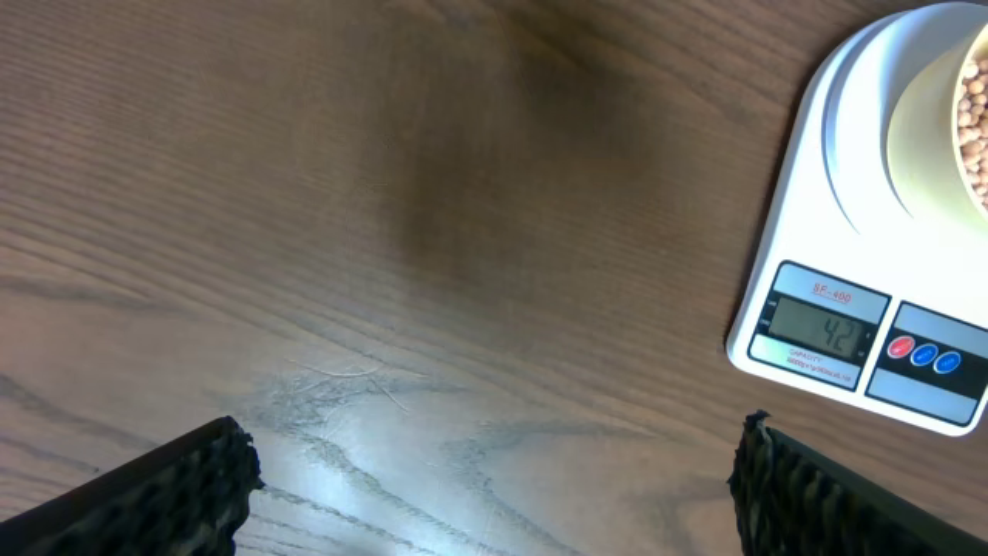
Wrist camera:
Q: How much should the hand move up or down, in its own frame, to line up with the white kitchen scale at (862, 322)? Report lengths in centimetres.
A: down by 6.5 centimetres
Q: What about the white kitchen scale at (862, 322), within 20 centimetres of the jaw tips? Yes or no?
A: no
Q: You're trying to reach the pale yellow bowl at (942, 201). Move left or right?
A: right
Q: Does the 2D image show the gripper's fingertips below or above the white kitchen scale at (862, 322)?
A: below
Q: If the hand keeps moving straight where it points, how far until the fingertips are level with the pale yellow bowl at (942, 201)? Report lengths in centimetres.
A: 15.1 centimetres
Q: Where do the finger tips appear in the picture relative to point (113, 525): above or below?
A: above
